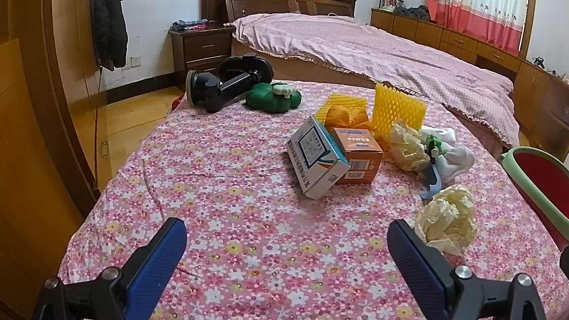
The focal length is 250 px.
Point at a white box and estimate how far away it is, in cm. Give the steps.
Location: (319, 162)
Opposite edges: (295, 171), (335, 142)
Size in the image = √((335 - 295)² + (171 - 142)²) = 49 px
Physical size ≈ 5.1 cm
Depth = focal length · physical size / size in the image = 250 · 5.1 / 49 = 26.0 cm
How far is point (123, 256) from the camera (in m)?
0.165
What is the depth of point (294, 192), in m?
0.251
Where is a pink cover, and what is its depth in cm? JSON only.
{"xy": [461, 85], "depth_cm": 90.2}
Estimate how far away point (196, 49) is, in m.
1.665
